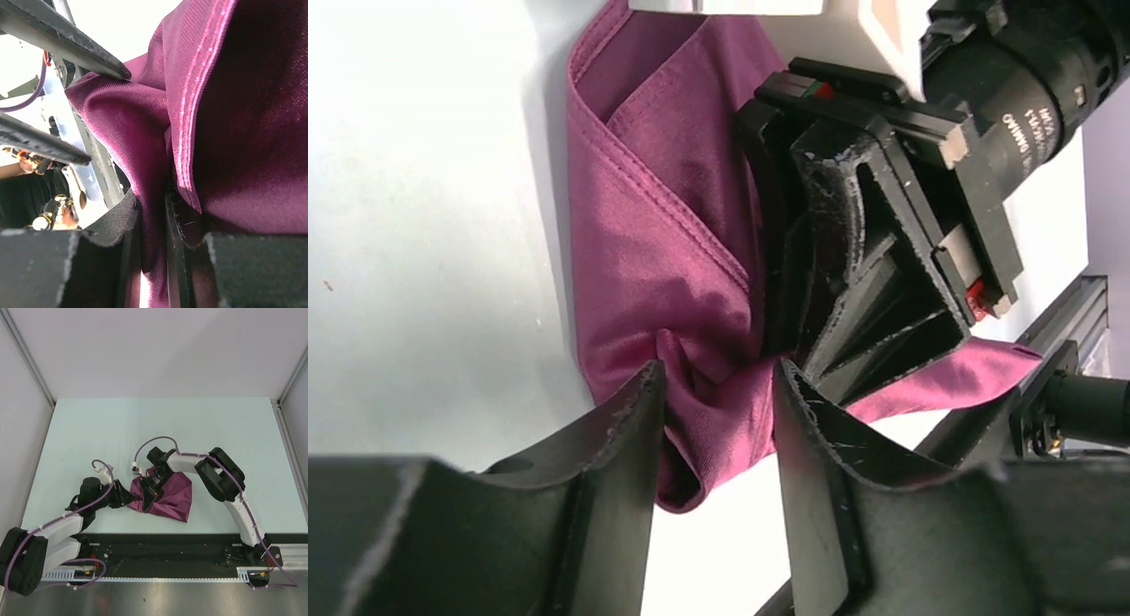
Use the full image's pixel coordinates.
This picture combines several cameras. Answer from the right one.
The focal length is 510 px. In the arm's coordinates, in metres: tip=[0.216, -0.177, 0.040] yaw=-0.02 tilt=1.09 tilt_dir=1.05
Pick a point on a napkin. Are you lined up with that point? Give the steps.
Napkin: at (656, 219)
Spot straight below the gripper: (662, 357)
Error right in the image ≈ -0.006 m
Error up in the image ≈ 0.044 m
Image right, in the arm's axes = (cos(yaw), sin(yaw)) = (cos(-0.02), sin(-0.02)) = (1.000, -0.020)
Image up, in the arm's axes = (-sin(yaw), cos(yaw)) = (0.020, 1.000)
Move = error right * image right + error up * image up = -0.006 * (1.000, -0.020) + 0.044 * (0.020, 1.000) = (-0.005, 0.044) m
New position = tip + move = (0.216, -0.177) + (-0.005, 0.044) = (0.211, -0.133) m
Length of the move = sqrt((-0.005)^2 + 0.044^2) = 0.044 m
Lined up (within 0.02 m)? 0.044 >= 0.02, so no
